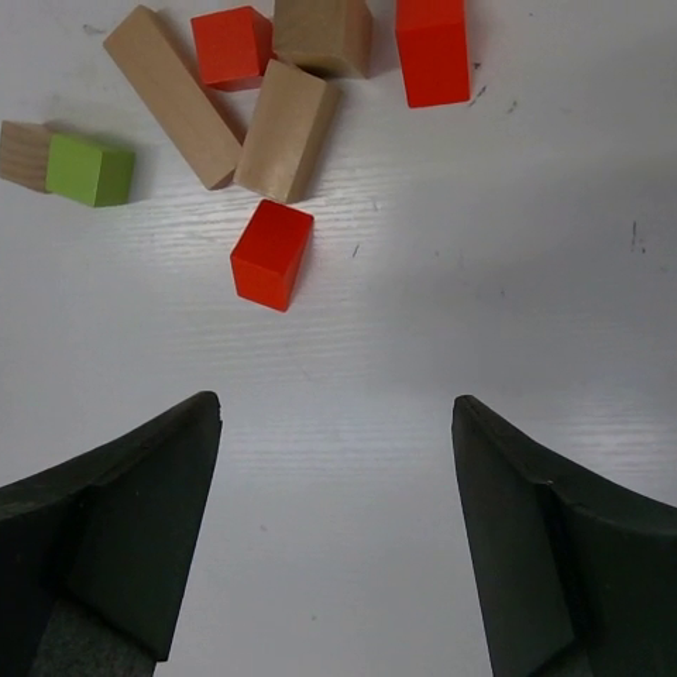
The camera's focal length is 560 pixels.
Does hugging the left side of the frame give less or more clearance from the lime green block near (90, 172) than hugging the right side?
less

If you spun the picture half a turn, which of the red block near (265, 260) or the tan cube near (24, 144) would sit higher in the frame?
the red block

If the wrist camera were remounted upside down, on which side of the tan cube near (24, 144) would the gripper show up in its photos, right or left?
left

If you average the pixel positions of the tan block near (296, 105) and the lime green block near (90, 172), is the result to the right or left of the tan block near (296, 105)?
left

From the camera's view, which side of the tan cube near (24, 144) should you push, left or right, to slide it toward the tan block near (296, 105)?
left

